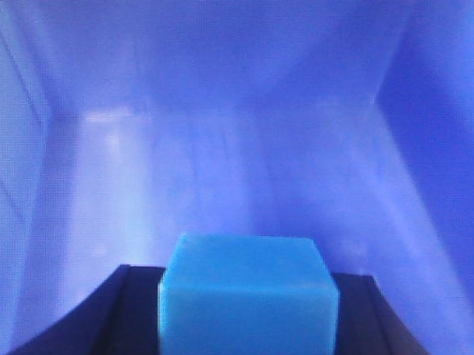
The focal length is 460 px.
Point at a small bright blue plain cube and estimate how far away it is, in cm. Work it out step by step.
Position in the image: (249, 303)
Edges: (161, 337), (334, 341)
Apparent size = sqrt((334 - 161)^2 + (341 - 337)^2) = 173 px
Physical size ≈ 3.2 cm
Distance from the camera = focal length * physical size / apparent size = 460 * 3.2 / 173 = 8.5 cm
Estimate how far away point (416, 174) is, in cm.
37.2
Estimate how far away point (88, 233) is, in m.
0.347
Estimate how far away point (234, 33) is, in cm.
36.9
